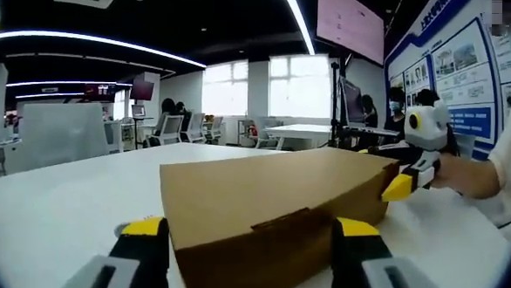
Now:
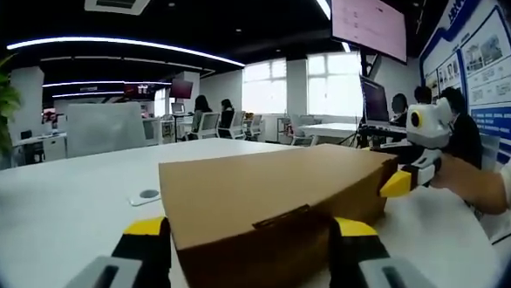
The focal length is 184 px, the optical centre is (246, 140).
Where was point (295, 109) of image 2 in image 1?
[256, 111]
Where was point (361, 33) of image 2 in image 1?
[344, 35]
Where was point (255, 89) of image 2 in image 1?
[216, 91]
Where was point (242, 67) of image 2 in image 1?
[203, 68]
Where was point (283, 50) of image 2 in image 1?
[246, 51]
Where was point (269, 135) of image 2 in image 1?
[230, 138]
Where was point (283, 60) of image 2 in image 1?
[245, 62]
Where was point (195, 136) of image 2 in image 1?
[157, 140]
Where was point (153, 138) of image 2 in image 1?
[113, 142]
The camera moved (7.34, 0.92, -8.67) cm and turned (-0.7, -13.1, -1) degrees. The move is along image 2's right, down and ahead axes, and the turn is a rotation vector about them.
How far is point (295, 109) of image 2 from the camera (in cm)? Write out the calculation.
In image 1: (256, 111)
Lens distortion: small
Without the rotation = (256, 111) rotated by (0.7, 13.1, 1) degrees = (300, 108)
Parallax in x = 300 - 295 = 5 px, too small to triangulate
Estimated depth ≈ 513.2 cm
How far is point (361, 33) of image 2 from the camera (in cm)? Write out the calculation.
In image 1: (344, 35)
Lens distortion: too large to triangulate
Estimated depth ≈ 67.3 cm
